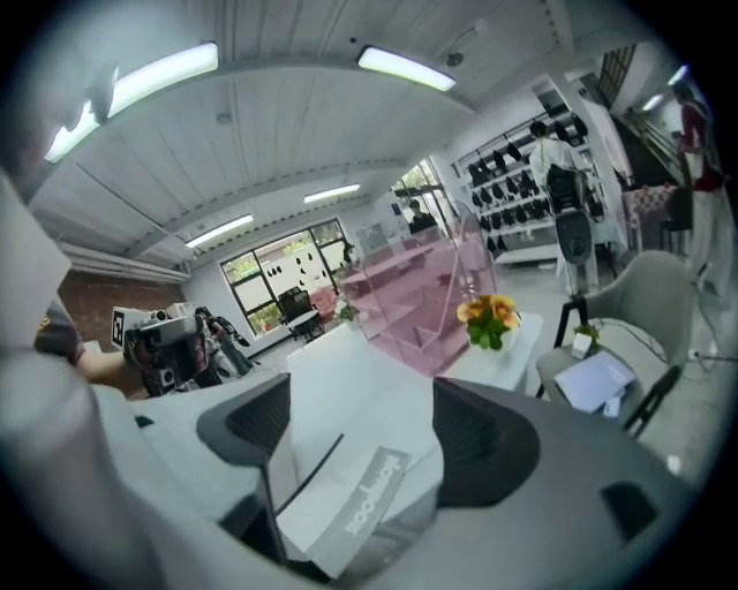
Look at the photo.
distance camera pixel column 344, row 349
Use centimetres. 66.5
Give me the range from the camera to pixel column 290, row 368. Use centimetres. 69.8
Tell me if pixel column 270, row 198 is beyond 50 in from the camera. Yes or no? Yes
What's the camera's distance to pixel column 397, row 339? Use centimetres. 37.3
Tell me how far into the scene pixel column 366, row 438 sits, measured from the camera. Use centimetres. 27.5
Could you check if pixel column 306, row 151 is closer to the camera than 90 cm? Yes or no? No
